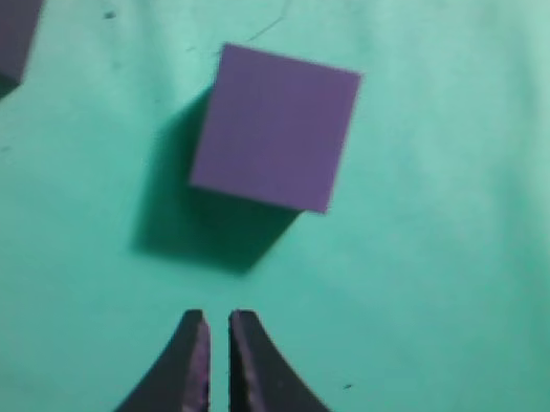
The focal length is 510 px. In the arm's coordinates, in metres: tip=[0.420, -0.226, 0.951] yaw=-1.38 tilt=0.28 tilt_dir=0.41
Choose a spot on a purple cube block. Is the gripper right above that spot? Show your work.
Purple cube block: pixel (277, 127)
Going straight down, the gripper lands at: (225, 211)
Offset right in the picture ~ 0.020 m
Offset up in the picture ~ 0.041 m
Picture right, in the arm's axes = (cos(yaw), sin(yaw)) = (cos(-1.38), sin(-1.38)) = (0.190, -0.982)
Picture up, in the arm's axes = (-sin(yaw), cos(yaw)) = (0.982, 0.190)
Move = offset right * picture right + offset up * picture up = 0.020 * (0.190, -0.982) + 0.041 * (0.982, 0.190) = (0.044, -0.012) m
Target = tip + move = (0.420, -0.226) + (0.044, -0.012) = (0.464, -0.238) m
Length of the move = sqrt(0.044**2 + (-0.012)**2) = 0.046 m
Lined up (within 0.02 m)? 0.046 >= 0.02, so no
